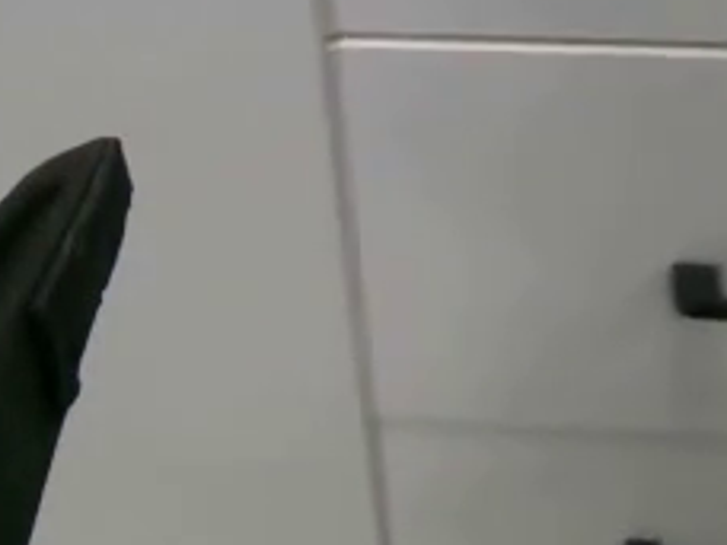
For the spot at pixel x=317, y=100 versus the spot at pixel x=616, y=399, the deeper object is the spot at pixel x=616, y=399.
The camera depth at the spot at pixel x=476, y=253 is 17.5 in.
Of the spot at pixel x=266, y=390 and the spot at pixel x=365, y=234, the one with the larger depth is the spot at pixel x=266, y=390.
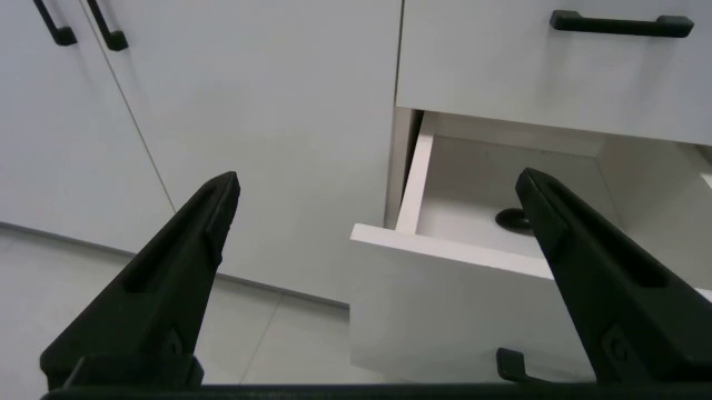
For the spot at pixel x=66, y=190 versus the open drawer seen at x=446, y=290, the deeper object is the spot at pixel x=66, y=190.
The camera depth at the spot at pixel x=82, y=259 is 34.0 in.
Of the spot at pixel x=404, y=325 and the spot at pixel x=188, y=28, the one with the larger depth is the spot at pixel x=188, y=28.
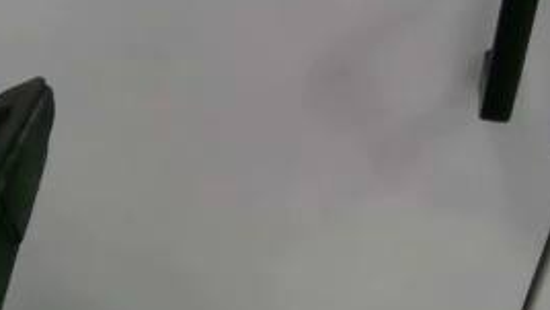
For the cabinet doors seen at x=226, y=56 versus the spot at pixel x=450, y=13, the deeper object is the cabinet doors seen at x=226, y=56.
The camera depth at the spot at pixel x=7, y=169 is 3.9 in.
Of the spot at pixel x=280, y=91 and the spot at pixel x=15, y=146, the one with the larger depth is the spot at pixel x=280, y=91.
